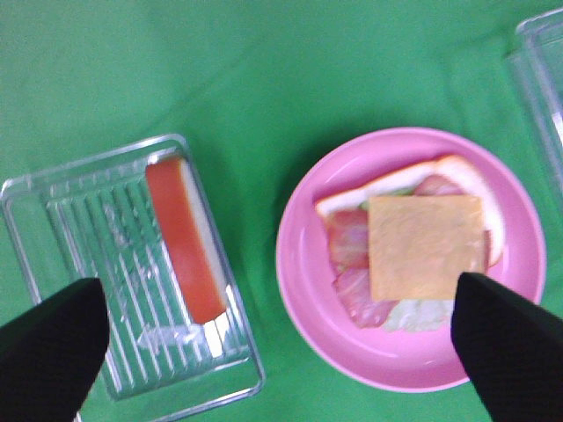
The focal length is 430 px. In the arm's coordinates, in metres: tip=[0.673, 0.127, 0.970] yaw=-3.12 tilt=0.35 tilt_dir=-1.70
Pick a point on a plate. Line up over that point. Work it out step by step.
Plate: at (398, 360)
Spot straight below the gripper: (258, 223)
Gap right in the picture ≈ 0.113 m
Gap up in the picture ≈ -0.106 m
Picture right, in the arm's axes = (cos(yaw), sin(yaw)) = (cos(-3.12), sin(-3.12)) = (-1.000, -0.022)
Picture up, in the arm's axes = (-sin(yaw), cos(yaw)) = (0.022, -1.000)
Move = gap right * picture right + gap up * picture up = 0.113 * (-1.000, -0.022) + (-0.106) * (0.022, -1.000) = (-0.115, 0.104) m
Target = tip + move = (0.673, 0.127) + (-0.115, 0.104) = (0.558, 0.231) m
Distance to move = sqrt((-0.115)^2 + 0.104^2) = 0.155 m
Already lined up (within 0.02 m)? 0.155 >= 0.02, so no
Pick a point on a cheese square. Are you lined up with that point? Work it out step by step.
Cheese square: at (427, 239)
Spot straight below the gripper: (258, 223)
Gap right in the picture ≈ 0.129 m
Gap up in the picture ≈ -0.008 m
Picture right, in the arm's axes = (cos(yaw), sin(yaw)) = (cos(-3.12), sin(-3.12)) = (-1.000, -0.022)
Picture up, in the arm's axes = (-sin(yaw), cos(yaw)) = (0.022, -1.000)
Move = gap right * picture right + gap up * picture up = 0.129 * (-1.000, -0.022) + (-0.008) * (0.022, -1.000) = (-0.129, 0.005) m
Target = tip + move = (0.673, 0.127) + (-0.129, 0.005) = (0.544, 0.132) m
Distance to move = sqrt((-0.129)^2 + 0.005^2) = 0.129 m
Lined up (within 0.02 m)? 0.129 >= 0.02, so no
